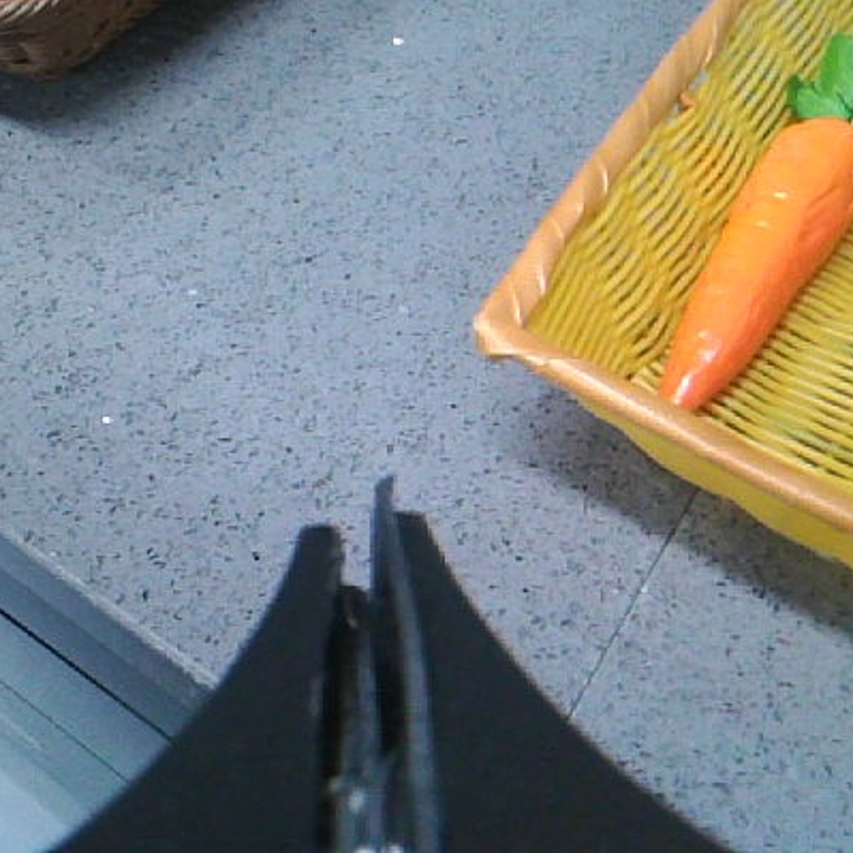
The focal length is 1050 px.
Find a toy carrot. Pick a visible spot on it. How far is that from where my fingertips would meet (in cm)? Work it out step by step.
Where the fingertips would meet: pixel (373, 604), depth ~ 11.7 cm
Toy carrot: pixel (792, 212), depth ~ 35.9 cm
Ahead = object depth - fingertip depth = 35.9 - 11.7 = 24.2 cm
Right of the fingertips ~ 14.8 cm
Down from the fingertips ~ -6.7 cm
Distance = sqrt(ahead**2 + right**2 + down**2) = sqrt(24.2**2 + 14.8**2 + (-6.7)**2) = 29.1 cm
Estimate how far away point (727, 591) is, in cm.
31.5
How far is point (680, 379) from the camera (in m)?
0.334
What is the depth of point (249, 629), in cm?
31.3
